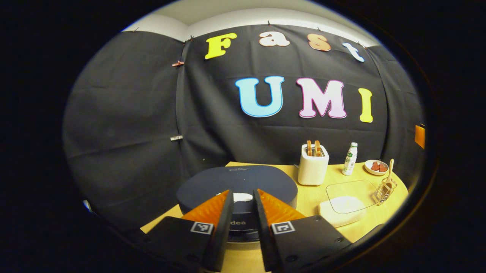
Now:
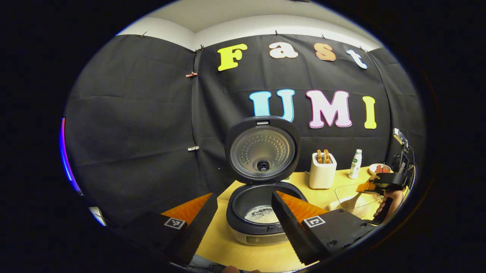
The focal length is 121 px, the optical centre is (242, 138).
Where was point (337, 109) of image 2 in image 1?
[331, 99]
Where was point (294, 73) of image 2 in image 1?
[284, 60]
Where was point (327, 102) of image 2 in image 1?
[320, 90]
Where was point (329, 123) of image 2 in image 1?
[322, 113]
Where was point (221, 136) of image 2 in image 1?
[206, 125]
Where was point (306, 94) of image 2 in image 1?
[296, 82]
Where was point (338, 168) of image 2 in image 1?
[330, 162]
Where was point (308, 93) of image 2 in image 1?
[299, 80]
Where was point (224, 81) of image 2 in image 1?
[210, 69]
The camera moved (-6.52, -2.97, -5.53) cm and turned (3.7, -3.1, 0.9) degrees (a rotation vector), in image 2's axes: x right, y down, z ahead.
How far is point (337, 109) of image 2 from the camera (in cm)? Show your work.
Same point in image 1: (331, 99)
Lens distortion: too large to triangulate
Depth ≈ 65.3 cm
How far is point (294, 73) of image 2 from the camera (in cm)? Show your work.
Same point in image 1: (284, 60)
Lens distortion: too large to triangulate
Depth ≈ 72.4 cm
